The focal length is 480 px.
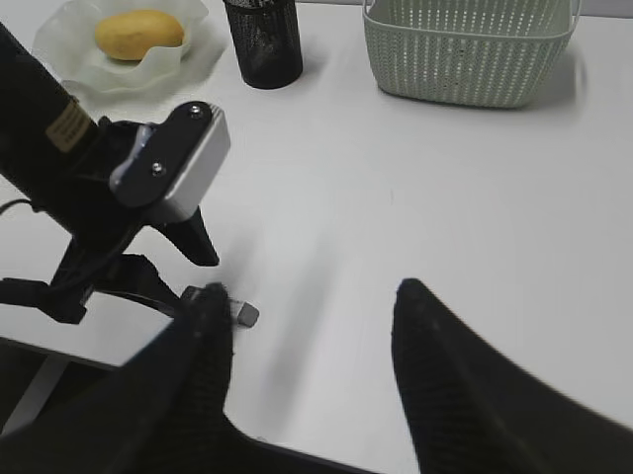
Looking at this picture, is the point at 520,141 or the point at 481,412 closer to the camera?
the point at 481,412

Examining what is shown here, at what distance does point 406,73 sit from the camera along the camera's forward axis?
0.499 m

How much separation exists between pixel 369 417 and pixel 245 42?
0.401 metres

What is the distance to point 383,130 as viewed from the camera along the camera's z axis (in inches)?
19.74

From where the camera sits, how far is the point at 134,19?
0.586m

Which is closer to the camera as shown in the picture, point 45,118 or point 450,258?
point 45,118

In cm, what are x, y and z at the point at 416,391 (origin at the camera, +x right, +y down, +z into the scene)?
(2.0, 3.6, 10.1)

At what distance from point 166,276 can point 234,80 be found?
0.891 ft

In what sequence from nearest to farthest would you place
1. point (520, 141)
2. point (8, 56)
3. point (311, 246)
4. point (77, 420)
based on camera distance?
1. point (77, 420)
2. point (8, 56)
3. point (311, 246)
4. point (520, 141)

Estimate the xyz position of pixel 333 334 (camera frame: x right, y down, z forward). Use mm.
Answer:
(11, 87, 364)

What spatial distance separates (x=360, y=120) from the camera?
51.4cm

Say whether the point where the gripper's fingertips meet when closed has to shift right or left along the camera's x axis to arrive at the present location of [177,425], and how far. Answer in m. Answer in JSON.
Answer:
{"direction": "left", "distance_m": 0.021}

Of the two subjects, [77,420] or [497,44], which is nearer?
[77,420]

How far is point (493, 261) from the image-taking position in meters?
0.392

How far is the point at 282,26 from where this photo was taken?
0.521 m

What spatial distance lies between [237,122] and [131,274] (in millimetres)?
276

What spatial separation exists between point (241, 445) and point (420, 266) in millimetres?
188

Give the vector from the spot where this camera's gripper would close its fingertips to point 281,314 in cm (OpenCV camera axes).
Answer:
(-2.8, 4.9, 25.7)

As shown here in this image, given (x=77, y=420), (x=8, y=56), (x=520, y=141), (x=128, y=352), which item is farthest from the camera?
(x=520, y=141)

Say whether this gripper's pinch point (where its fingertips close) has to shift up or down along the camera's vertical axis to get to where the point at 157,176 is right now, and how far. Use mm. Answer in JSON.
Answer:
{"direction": "up", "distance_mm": 45}

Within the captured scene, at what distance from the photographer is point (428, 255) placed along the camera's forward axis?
0.401m

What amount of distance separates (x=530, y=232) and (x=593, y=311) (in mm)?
78

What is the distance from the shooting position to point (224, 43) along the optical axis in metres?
0.627

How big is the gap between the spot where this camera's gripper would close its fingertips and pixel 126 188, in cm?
13.8

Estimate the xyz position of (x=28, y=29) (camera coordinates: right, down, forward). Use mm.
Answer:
(-410, -268, 689)

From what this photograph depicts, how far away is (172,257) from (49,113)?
0.214 m

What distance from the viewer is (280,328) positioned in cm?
37.1
